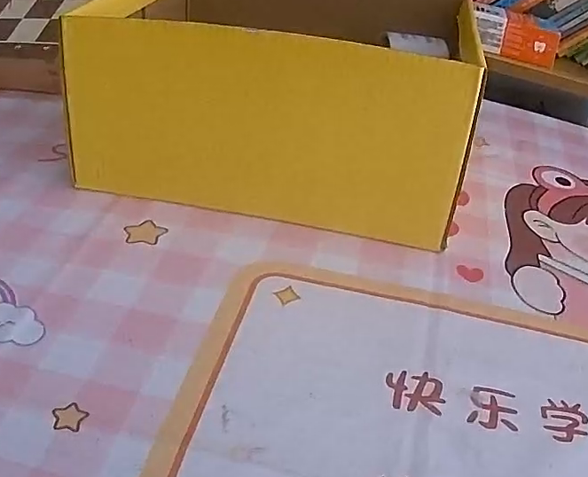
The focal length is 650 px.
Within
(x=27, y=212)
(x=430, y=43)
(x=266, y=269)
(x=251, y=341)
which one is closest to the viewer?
(x=251, y=341)

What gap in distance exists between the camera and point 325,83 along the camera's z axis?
1.133 ft

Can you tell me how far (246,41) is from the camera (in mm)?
341

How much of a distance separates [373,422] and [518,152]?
0.335 m

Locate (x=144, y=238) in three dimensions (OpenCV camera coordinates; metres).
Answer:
(-0.086, -0.001, 0.375)

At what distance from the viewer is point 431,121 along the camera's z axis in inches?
13.58

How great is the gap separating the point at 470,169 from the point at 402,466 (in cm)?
28.7

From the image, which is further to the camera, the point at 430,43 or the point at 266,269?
the point at 430,43

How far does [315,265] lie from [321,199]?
0.042 m

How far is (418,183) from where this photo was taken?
367 mm

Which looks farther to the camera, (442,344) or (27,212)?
(27,212)

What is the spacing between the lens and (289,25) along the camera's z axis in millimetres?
538

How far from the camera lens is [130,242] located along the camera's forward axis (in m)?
0.372

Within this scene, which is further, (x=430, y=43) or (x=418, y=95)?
(x=430, y=43)

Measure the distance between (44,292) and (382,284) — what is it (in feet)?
0.593

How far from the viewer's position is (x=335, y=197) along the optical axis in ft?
1.256

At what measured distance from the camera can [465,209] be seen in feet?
1.439

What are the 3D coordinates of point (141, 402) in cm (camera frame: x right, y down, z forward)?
(-6.6, 6.9, 27.4)

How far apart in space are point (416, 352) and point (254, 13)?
344 mm

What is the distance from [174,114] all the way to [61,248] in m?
0.099

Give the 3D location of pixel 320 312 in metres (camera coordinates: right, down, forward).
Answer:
(0.013, 0.037, 0.334)

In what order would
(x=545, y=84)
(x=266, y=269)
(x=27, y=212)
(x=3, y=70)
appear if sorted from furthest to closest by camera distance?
(x=545, y=84), (x=3, y=70), (x=27, y=212), (x=266, y=269)

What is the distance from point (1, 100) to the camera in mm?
539
